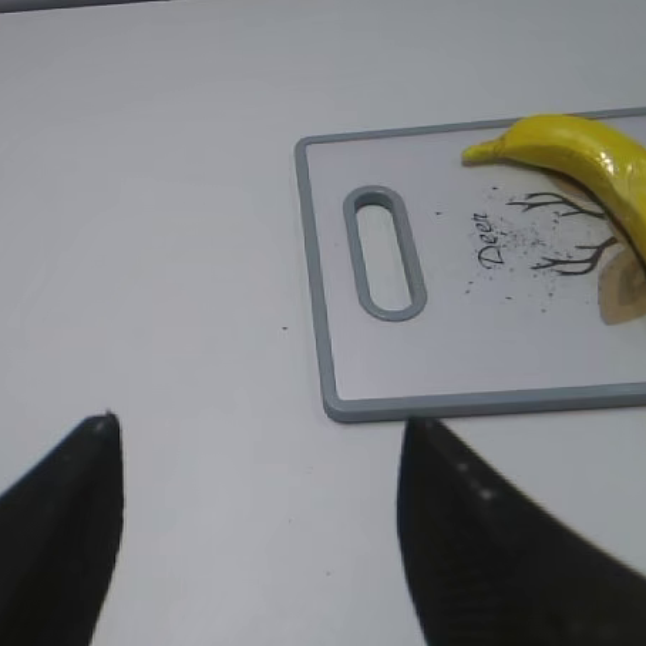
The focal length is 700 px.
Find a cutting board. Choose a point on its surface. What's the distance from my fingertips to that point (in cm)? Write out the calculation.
Where the fingertips would meet: pixel (260, 472), depth ≈ 12.0 cm
Cutting board: pixel (514, 308), depth ≈ 40.3 cm
Ahead = object depth - fingertip depth = 40.3 - 12.0 = 28.3 cm
Right of the fingertips ≈ 15.1 cm
Down from the fingertips ≈ -1.8 cm
Total distance = √(ahead² + right² + down²) = √(28.3² + 15.1² + (-1.8)²) = 32.1 cm
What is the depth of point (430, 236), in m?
0.44
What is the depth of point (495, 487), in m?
0.09
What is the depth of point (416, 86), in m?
0.55
